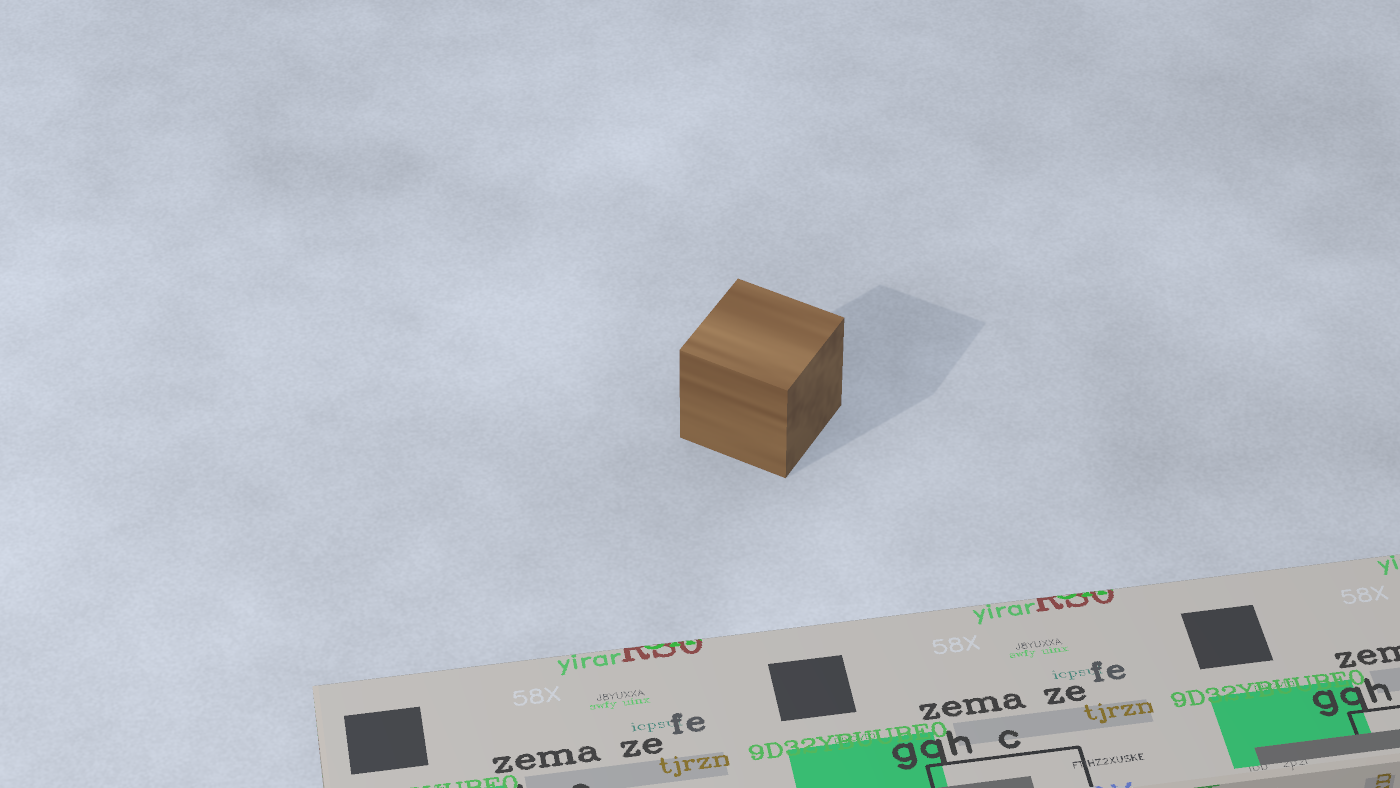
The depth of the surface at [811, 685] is fifty-three centimetres.
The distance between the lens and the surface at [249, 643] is sixty-five centimetres.
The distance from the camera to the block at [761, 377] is sixty-seven centimetres.
